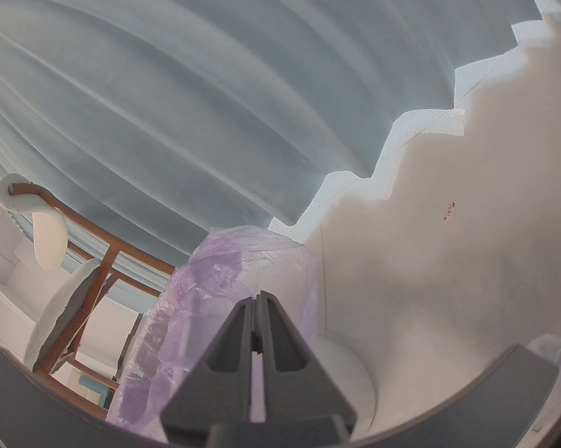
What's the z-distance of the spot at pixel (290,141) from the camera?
38.6 cm.

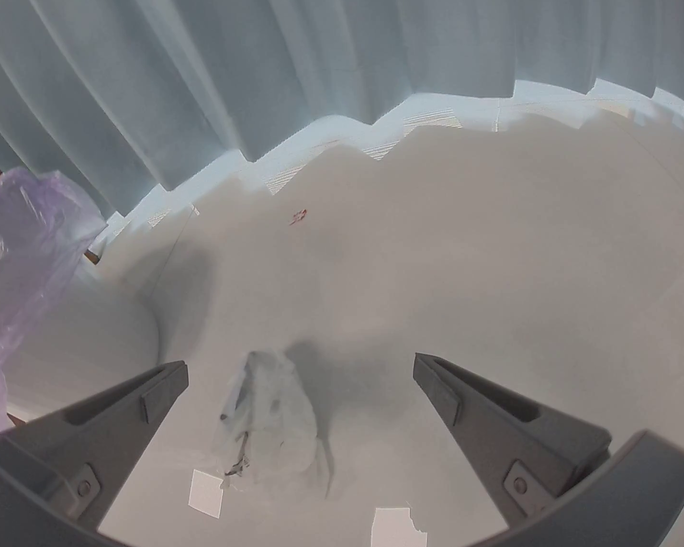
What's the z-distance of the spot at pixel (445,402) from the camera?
8.3 cm.

